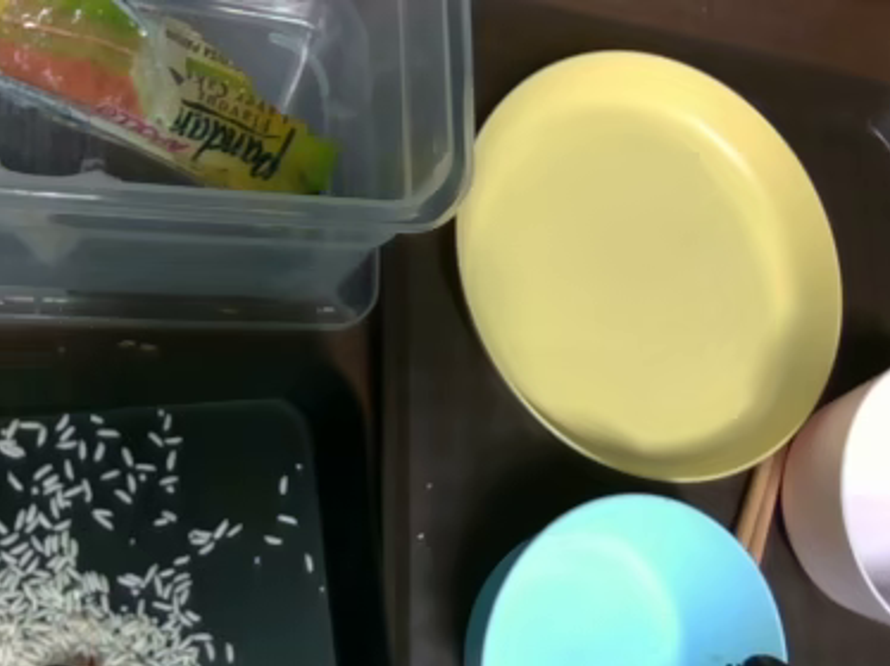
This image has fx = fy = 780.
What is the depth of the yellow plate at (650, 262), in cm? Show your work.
True size ~ 18.4 cm
Edges: (535, 77), (763, 456)
Apparent size = sqrt((763 - 535)**2 + (456 - 77)**2) = 442 px
Depth = focal length * true size / apparent size = 780 * 18.4 / 442 = 32.5 cm
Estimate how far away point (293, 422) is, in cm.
28.4
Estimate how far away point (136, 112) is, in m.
0.265
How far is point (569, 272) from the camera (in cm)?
32.7
